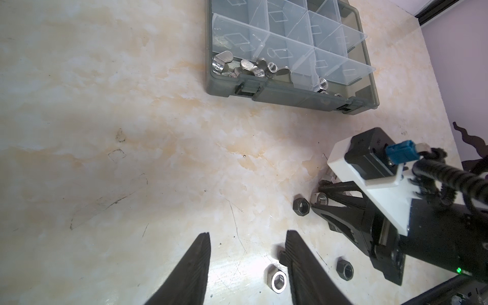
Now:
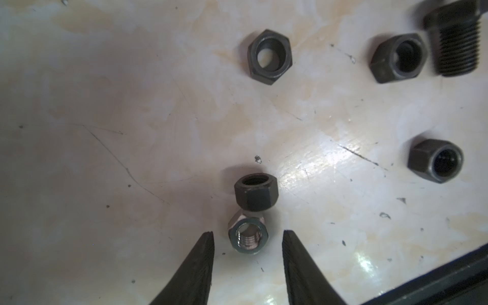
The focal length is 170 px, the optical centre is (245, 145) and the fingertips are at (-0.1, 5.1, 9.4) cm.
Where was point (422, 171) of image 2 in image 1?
[341, 272]
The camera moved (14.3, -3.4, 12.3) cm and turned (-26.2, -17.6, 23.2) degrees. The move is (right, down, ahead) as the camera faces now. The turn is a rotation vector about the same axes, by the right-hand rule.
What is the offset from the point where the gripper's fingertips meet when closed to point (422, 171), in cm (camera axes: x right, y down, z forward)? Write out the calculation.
Match in image 1: (341, 272)
Lens distortion: small, but non-square pixels can throw off triangulation
Estimated depth ≈ 9.8 cm
Right of the camera = (x - centre x) * depth / focal length = (422 - 245) * 9.8 / 170 = 10.2 cm
Down from the camera = (y - centre y) * depth / focal length = (171 - 145) * 9.8 / 170 = 1.5 cm
From the fingertips = (right, down, depth) - fingertips = (10.2, 1.5, 9.8) - (-0.1, 5.1, 9.4) = (10.3, -3.6, 0.4) cm
If I closed now, would that point be between the fingertips? no
